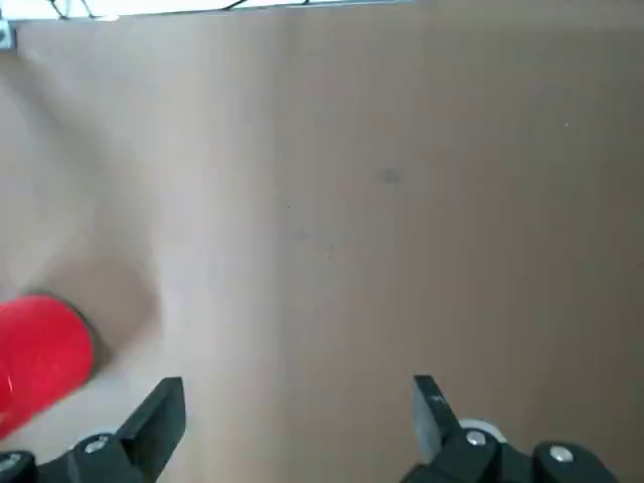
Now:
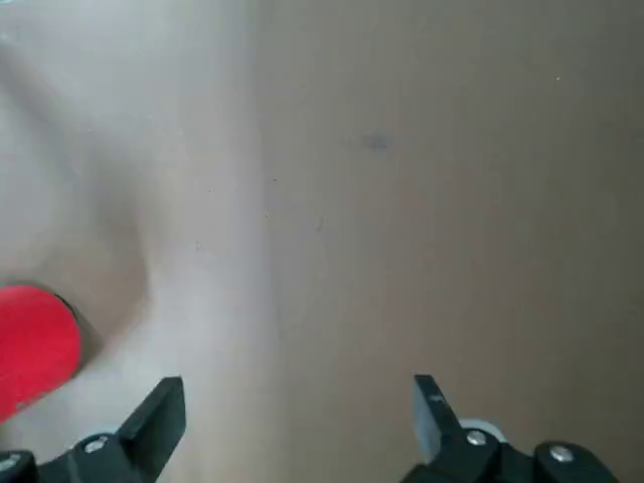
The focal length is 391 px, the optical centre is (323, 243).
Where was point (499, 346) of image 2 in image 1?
[496, 365]
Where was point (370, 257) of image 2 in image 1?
[375, 276]
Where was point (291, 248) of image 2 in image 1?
[299, 265]
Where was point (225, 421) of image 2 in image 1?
[230, 429]
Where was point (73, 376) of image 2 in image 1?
[84, 382]
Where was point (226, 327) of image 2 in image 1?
[234, 339]
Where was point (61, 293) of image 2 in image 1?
[74, 302]
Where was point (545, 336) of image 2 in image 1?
[541, 357]
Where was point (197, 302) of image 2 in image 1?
[206, 314]
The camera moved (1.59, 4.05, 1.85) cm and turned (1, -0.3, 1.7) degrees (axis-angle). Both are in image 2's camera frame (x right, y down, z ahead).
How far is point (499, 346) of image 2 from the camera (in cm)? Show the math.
Same point in image 1: (496, 365)
Lens distortion: small
Without the rotation = (496, 365) rotated by (-1, 0.3, -1.7) degrees = (503, 368)
Disparity in y = 368 - 346 = 22 px
Pixels from centre = 368 - 243 = 125 px
Depth = (focal length · move down - pixels from centre · move ahead) / disparity = (391 · 4.05 - 125 · 1.85) / 22 = (1583.55 - 231.25) / 22 = 1352.3 / 22 = 61.5 cm
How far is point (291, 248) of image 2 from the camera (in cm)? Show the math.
Same point in image 1: (299, 265)
Lens distortion: small
Without the rotation = (299, 265) rotated by (-1, 0.3, -1.7) degrees = (302, 273)
Disparity in y = 273 - 248 = 25 px
Pixels from centre = 273 - 243 = 30 px
Depth = (focal length · move down - pixels from centre · move ahead) / disparity = (391 · 4.05 - 30 · 1.85) / 25 = (1583.55 - 55.5) / 25 = 1528.05 / 25 = 61.1 cm
